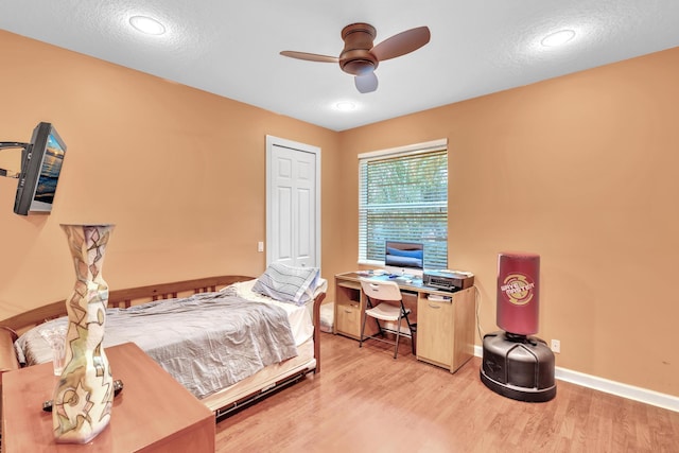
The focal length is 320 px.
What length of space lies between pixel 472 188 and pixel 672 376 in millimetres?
2132

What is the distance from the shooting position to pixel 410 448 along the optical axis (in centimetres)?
200

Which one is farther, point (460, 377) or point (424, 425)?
point (460, 377)

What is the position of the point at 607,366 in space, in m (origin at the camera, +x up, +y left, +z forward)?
(-1.17, -2.23, 2.68)

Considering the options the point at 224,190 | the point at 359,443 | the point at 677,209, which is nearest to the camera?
the point at 359,443

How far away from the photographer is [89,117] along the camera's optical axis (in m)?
2.52

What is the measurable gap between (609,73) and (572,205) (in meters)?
1.10

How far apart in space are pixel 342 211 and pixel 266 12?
299 cm

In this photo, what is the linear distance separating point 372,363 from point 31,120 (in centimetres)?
340

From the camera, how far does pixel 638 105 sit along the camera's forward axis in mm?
2541

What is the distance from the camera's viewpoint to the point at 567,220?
2859mm

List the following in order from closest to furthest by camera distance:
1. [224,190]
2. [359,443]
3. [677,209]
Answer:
[359,443]
[677,209]
[224,190]

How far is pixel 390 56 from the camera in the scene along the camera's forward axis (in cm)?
202

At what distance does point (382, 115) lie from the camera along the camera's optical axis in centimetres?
395

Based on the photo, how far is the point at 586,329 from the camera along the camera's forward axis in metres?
2.78

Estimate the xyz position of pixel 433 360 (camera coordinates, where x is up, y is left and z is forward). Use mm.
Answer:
(-1288, -905, 3098)

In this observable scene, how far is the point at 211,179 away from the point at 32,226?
1408mm

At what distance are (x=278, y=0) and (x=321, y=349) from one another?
3.12 meters

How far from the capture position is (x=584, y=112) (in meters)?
2.77

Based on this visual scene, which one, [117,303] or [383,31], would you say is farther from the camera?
[117,303]

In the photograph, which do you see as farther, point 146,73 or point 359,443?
point 146,73

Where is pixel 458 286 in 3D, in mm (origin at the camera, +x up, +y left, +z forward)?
(-580, -1145, 3084)

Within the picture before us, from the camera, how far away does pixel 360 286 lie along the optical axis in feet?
12.0
